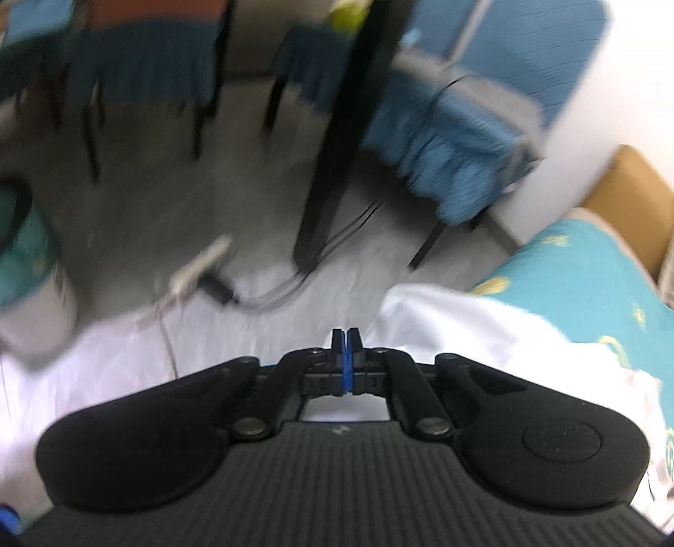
Am I right that the point at (461, 200) is closer to the camera than the point at (429, 226), or not? Write 1 for yes and 0 for no.
Answer: 1
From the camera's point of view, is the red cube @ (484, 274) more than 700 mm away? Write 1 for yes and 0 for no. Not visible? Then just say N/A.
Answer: N/A
Guess how far the point at (521, 293) is from the lens. [millimetres] A rough figure will do. Number only.
Answer: 270
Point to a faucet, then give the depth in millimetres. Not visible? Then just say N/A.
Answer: N/A
